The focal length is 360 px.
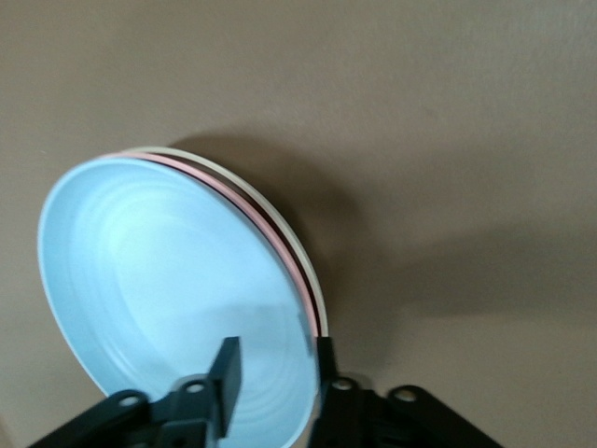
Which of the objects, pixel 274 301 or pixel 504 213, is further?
pixel 274 301

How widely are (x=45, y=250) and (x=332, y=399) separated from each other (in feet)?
0.633

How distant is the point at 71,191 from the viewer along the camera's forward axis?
19.3cm

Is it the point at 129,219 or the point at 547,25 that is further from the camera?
the point at 129,219

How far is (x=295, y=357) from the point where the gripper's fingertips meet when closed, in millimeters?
34

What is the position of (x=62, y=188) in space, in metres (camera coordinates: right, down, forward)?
(-0.126, -0.020, 0.189)

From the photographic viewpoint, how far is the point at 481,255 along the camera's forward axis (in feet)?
0.525

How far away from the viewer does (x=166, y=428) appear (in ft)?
0.297

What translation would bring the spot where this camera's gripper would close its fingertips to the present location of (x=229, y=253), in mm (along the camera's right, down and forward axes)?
(-28, -45, 29)

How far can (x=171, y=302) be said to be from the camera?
22.5 centimetres

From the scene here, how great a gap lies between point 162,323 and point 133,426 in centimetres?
13.7

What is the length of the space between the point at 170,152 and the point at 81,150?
91 mm

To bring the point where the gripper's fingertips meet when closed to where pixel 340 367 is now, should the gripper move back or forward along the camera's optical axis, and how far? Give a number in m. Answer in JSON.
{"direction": "forward", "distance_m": 0.043}

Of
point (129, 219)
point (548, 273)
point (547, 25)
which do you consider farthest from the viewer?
point (129, 219)

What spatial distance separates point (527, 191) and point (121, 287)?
9.26 inches

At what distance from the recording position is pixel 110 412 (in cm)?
10.3

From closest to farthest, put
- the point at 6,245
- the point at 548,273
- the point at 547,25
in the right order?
the point at 547,25, the point at 548,273, the point at 6,245

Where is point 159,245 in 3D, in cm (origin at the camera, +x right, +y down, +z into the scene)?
(-8.3, 1.2, 21.1)

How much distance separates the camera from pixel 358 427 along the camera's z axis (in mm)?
90

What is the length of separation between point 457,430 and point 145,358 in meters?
0.213

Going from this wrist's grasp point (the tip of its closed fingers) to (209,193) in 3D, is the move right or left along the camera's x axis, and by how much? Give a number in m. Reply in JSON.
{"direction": "left", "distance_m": 0.031}

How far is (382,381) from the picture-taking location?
0.199 metres

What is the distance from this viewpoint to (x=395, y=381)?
0.194 meters

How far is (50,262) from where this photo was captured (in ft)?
0.707

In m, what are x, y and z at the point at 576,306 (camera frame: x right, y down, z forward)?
(0.116, 0.034, 0.151)

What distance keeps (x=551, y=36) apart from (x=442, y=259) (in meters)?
0.095
